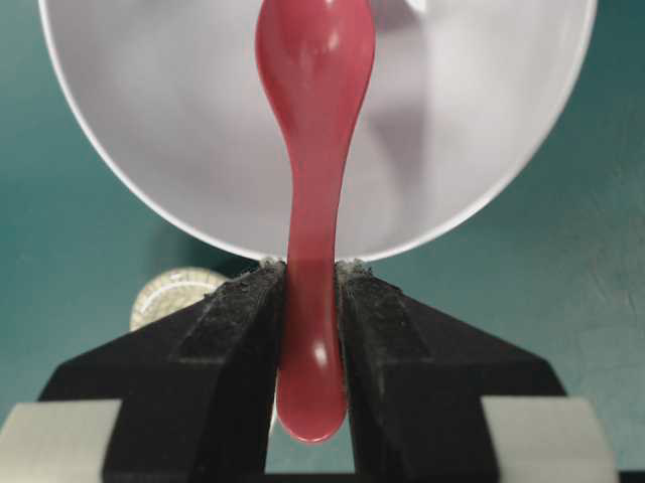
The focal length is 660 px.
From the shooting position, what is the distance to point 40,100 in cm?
27.4

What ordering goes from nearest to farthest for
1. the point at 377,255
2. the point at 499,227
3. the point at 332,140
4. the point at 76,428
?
the point at 76,428 → the point at 332,140 → the point at 377,255 → the point at 499,227

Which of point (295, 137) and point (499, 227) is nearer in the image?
point (295, 137)

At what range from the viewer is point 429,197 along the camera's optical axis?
0.201 metres

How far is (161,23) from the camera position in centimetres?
21.3

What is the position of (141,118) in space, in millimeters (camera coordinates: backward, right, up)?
(-207, -56, 42)

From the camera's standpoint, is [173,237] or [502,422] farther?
[173,237]

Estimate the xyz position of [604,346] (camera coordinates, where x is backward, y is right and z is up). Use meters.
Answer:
(-0.255, 0.111, -0.037)

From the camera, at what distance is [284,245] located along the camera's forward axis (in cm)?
20.3

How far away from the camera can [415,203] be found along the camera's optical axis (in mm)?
203

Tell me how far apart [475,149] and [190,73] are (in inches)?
3.85

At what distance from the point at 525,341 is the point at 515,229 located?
1.85 inches

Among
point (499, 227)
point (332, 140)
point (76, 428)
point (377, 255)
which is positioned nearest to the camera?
point (76, 428)

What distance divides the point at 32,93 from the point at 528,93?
0.201 meters

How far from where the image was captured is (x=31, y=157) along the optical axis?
0.934 ft

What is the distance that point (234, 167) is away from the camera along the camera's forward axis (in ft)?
0.720

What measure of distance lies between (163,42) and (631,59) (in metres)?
0.156

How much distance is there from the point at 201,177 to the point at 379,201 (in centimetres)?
5.8

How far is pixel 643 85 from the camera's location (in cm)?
22.2

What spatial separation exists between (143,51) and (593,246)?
17.3cm

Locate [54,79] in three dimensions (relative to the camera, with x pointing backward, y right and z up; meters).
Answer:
(-0.269, -0.108, 0.070)

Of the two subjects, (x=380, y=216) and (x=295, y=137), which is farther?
(x=380, y=216)

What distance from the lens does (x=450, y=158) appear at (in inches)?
8.01
